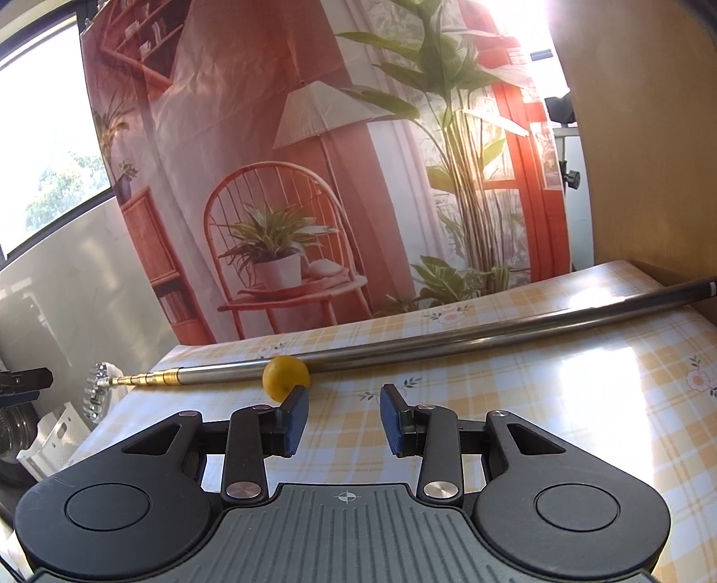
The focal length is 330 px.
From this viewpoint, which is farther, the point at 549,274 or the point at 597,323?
the point at 549,274

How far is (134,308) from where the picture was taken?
1193 millimetres

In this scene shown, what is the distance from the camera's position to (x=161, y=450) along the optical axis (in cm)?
7.4

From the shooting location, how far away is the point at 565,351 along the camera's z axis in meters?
0.29

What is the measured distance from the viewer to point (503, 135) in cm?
55.4

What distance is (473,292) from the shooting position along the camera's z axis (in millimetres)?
735

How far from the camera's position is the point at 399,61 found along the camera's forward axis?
53.8cm

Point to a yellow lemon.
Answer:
(286,377)

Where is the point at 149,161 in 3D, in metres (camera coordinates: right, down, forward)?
(-0.567, -0.446, 0.787)

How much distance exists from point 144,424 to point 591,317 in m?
0.61

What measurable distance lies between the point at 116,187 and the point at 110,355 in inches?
28.09

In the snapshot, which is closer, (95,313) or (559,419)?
(559,419)

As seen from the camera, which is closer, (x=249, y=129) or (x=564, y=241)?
(x=564, y=241)

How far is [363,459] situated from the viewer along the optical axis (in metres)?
0.27

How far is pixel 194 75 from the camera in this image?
637 mm

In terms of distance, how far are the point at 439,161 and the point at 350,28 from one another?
35.6 centimetres

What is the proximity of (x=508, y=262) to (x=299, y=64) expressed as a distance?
2.088 feet

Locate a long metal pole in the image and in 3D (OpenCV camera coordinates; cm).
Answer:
(448,348), at (11.5, 3.7, 35.6)

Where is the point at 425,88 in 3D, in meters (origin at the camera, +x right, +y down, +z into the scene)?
(0.164, -0.457, 0.554)
